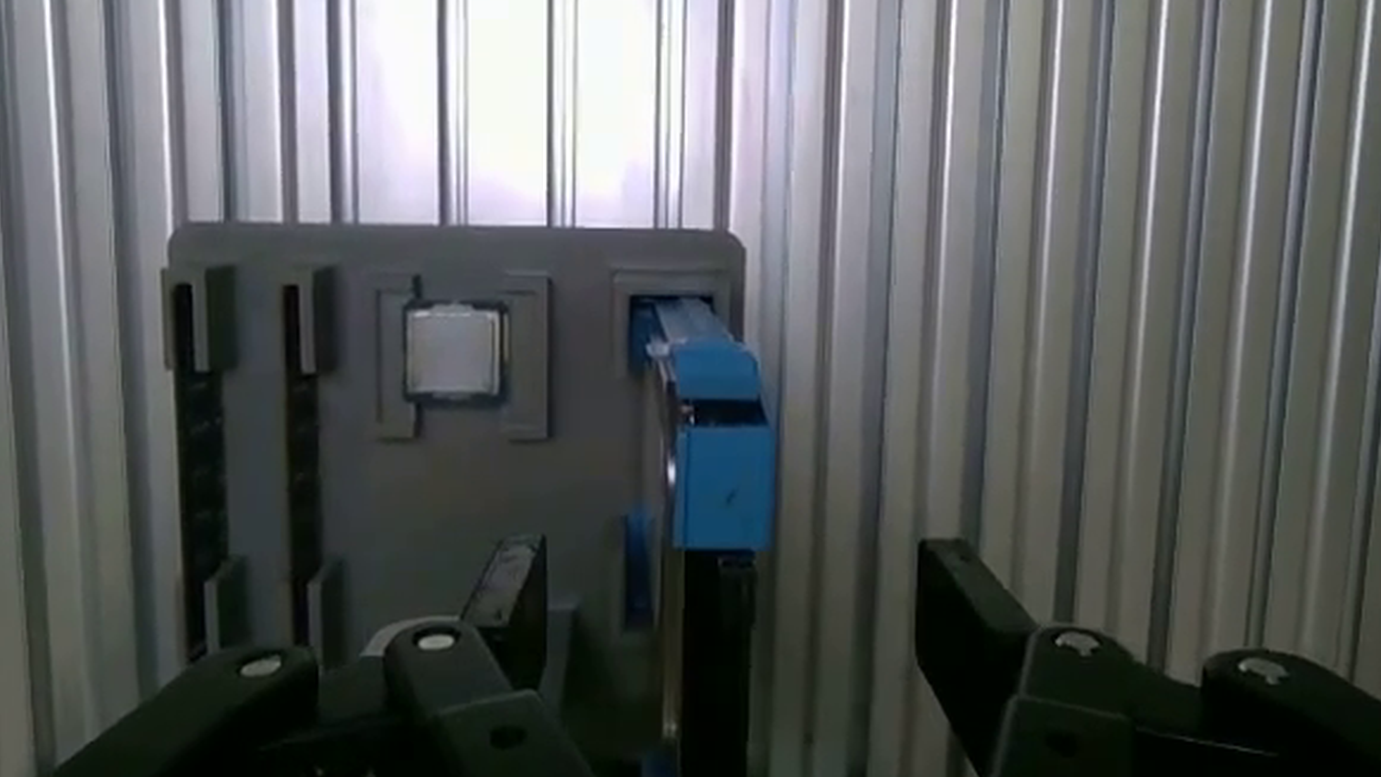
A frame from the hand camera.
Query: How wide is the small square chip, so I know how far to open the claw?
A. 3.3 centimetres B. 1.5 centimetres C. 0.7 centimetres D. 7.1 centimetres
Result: A
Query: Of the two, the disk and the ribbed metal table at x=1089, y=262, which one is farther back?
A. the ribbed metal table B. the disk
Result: A
